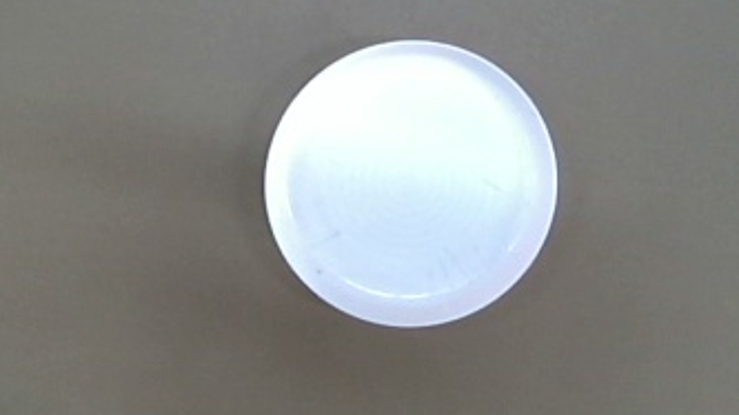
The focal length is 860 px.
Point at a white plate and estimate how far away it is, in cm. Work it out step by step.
Position in the image: (411, 167)
Endpoints: (282, 119), (538, 247)
Apparent span = √((538 - 282)² + (247 - 119)²) = 286 px
Real span ≈ 18.5 cm
Depth = focal length × real span / apparent span = 860 × 18.5 / 286 = 55.6 cm
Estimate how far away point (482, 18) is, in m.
0.55
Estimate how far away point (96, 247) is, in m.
0.58
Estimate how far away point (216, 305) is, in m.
0.58
